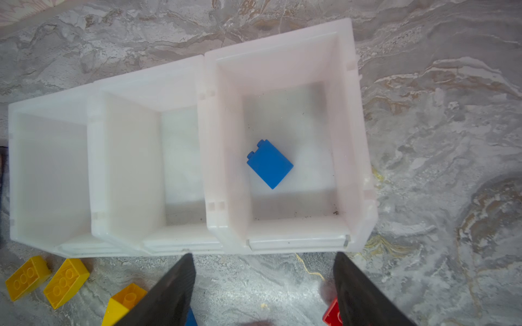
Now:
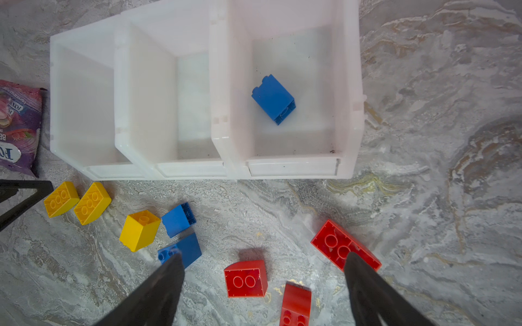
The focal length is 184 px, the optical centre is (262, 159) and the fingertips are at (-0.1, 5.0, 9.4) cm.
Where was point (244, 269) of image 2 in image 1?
out of view
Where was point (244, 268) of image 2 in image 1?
out of view
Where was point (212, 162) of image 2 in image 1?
[207, 239]
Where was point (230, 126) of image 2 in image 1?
[228, 212]
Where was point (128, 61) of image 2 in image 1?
[104, 136]
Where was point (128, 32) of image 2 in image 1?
[103, 103]
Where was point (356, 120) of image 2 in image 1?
[368, 209]
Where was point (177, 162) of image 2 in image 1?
[167, 239]
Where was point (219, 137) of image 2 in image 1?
[216, 225]
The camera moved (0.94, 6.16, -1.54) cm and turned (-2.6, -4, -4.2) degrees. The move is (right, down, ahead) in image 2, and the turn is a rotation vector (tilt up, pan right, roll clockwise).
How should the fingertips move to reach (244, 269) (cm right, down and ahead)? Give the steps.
Same point in image 1: out of view, so can't triangulate
Depth by eye ~ 22.2 cm
Right of the camera ~ -2.3 cm
Down from the camera ~ 12.6 cm
Offset = (right, down, depth) - fingertips = (-2.3, 12.6, 22.2) - (-0.1, 5.0, 9.4) = (-2.2, 7.6, 12.8) cm
Is that point where the fingertips would close? no
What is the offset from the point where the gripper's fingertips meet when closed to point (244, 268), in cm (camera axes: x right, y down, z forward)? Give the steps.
Same point in image 1: out of view, so can't triangulate
Depth by eye ~ 22.3 cm
Right of the camera ~ -2.2 cm
Down from the camera ~ 12.4 cm
Offset = (right, down, depth) - fingertips = (-2.2, 12.4, 22.3) - (-0.1, 5.0, 9.4) = (-2.1, 7.4, 12.9) cm
Is that point where the fingertips would close? no
